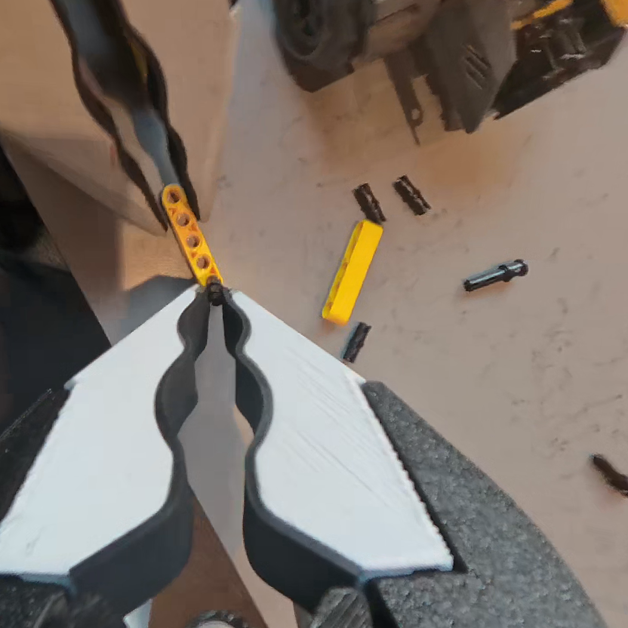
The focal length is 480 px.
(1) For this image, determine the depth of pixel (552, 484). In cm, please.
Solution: 23.0 cm
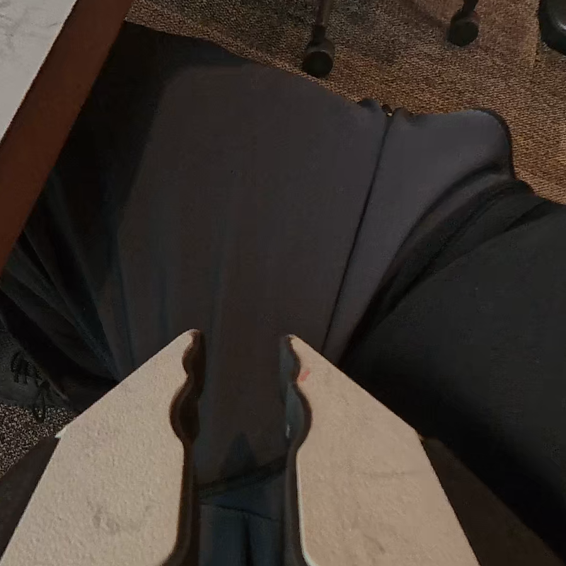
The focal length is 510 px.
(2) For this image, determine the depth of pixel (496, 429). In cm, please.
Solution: 14.0 cm
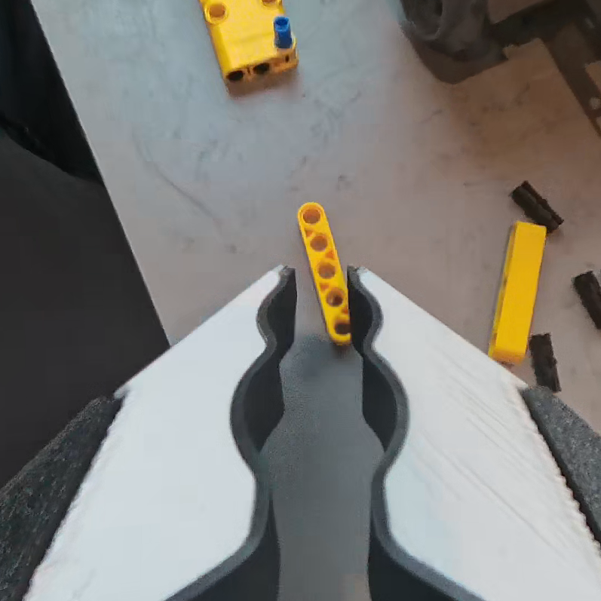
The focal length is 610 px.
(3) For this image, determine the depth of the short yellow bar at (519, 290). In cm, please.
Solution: 15.9 cm
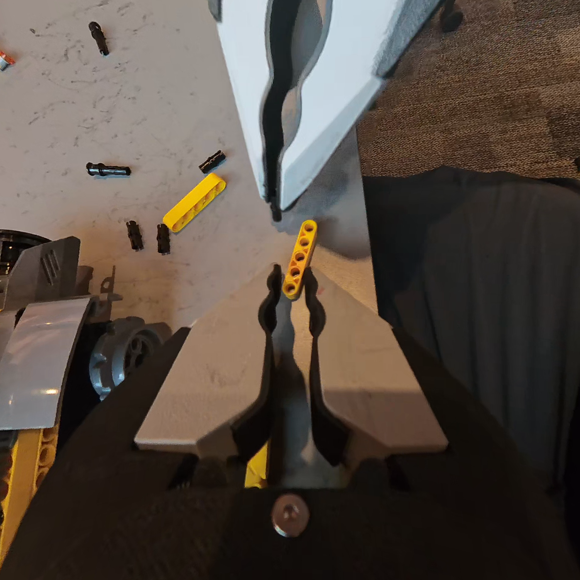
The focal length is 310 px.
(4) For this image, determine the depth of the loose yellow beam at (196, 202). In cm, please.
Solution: 16.9 cm
